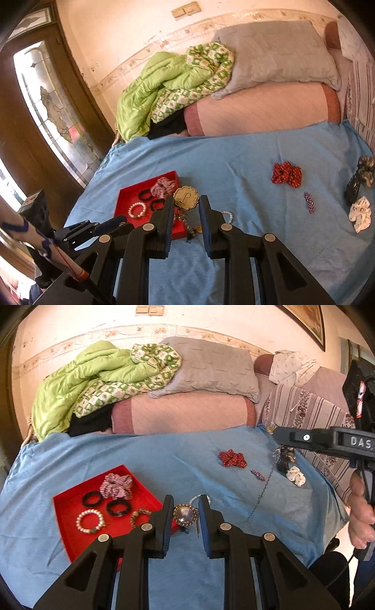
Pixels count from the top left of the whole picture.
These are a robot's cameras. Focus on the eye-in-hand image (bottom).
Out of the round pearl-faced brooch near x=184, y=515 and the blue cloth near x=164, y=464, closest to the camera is the round pearl-faced brooch.
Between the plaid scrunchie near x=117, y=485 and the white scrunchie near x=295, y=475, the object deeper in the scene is the white scrunchie.
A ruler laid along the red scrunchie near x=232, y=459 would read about nine centimetres.
